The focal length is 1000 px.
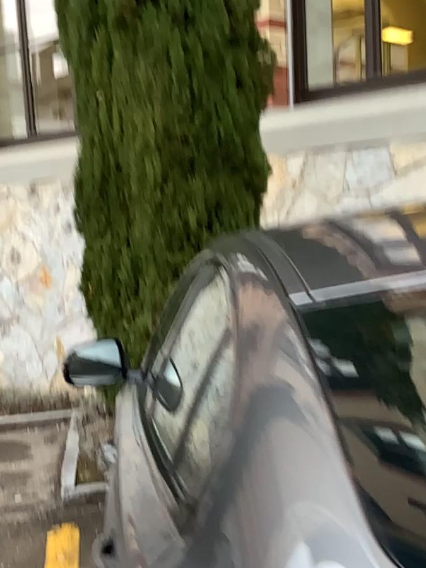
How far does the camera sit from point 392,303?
4.34 ft

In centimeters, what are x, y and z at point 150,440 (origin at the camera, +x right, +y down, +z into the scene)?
(-11, 27, 173)

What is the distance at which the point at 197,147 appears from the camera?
500 centimetres

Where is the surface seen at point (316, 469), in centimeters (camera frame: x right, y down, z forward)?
(11, 19, 104)

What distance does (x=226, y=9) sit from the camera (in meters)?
4.96

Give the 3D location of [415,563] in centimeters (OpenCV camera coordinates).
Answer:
(17, 24, 86)

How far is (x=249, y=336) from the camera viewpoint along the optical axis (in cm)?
147

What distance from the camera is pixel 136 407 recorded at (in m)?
2.00

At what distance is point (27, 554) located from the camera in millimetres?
4255

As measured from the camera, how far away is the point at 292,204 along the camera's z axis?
1842 millimetres

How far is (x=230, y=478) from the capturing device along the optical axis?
1181 mm

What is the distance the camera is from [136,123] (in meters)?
5.04
